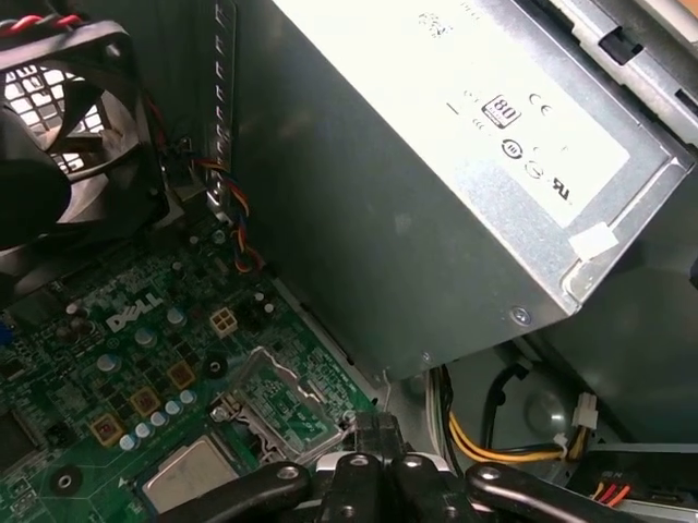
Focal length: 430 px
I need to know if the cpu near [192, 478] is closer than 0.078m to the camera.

Nope.

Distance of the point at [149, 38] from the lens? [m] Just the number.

0.146

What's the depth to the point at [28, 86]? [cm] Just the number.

13.3

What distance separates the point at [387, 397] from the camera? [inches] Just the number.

9.0

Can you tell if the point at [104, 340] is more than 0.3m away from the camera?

Nope.

